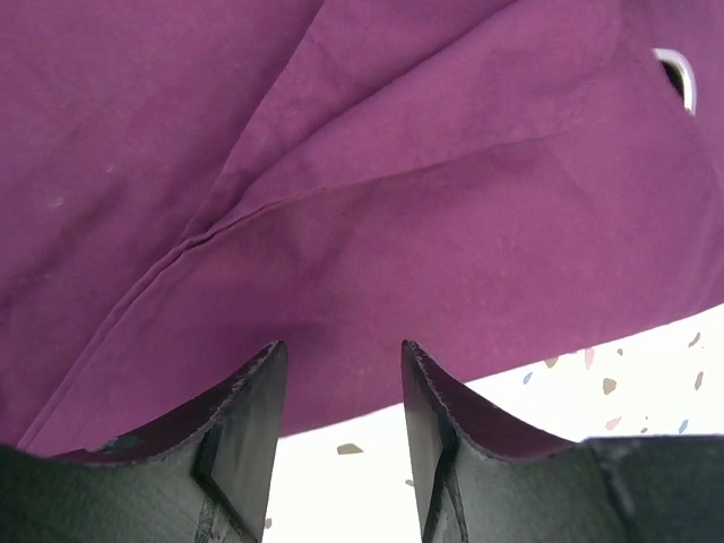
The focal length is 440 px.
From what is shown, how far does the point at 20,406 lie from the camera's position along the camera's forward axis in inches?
7.10

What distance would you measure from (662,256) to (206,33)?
273mm

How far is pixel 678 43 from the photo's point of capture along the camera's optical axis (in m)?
0.299

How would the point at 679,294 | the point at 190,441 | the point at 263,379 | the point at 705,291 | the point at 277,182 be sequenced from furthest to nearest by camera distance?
the point at 705,291, the point at 679,294, the point at 277,182, the point at 263,379, the point at 190,441

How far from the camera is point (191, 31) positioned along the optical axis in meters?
0.179

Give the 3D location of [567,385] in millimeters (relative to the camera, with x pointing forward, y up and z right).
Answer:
(326, -82, 147)

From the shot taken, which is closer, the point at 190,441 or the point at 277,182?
the point at 190,441

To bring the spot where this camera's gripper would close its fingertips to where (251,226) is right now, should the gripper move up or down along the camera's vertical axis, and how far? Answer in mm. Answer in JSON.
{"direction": "up", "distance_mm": 43}

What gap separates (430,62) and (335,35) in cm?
3.7

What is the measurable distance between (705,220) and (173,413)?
322 millimetres

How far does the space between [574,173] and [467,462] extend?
194 mm

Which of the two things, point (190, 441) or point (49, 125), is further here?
point (49, 125)

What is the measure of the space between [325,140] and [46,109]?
0.352 ft

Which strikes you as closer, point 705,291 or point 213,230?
point 213,230

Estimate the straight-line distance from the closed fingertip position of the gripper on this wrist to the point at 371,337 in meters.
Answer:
0.042

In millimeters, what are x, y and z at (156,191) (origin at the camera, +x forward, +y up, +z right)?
(185, 35, -90)

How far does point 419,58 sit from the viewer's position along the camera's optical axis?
6.68 inches

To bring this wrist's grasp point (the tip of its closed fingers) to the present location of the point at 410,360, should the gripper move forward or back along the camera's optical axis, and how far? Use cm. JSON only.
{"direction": "back", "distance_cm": 2.4}

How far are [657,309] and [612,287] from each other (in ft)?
0.158

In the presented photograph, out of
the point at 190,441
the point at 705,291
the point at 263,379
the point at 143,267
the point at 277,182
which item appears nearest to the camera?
the point at 190,441

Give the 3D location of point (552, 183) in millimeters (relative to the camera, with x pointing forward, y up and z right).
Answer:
(211, 44, 88)

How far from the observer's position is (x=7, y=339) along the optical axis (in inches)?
6.85

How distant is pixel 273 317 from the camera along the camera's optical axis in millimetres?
178

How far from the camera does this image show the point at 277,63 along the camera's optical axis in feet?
0.641

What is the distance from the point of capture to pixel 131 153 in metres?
0.179

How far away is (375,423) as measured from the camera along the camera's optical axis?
0.260m

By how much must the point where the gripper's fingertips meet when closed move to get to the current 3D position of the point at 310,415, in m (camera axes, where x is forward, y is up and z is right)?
(0.045, -0.037, -0.018)
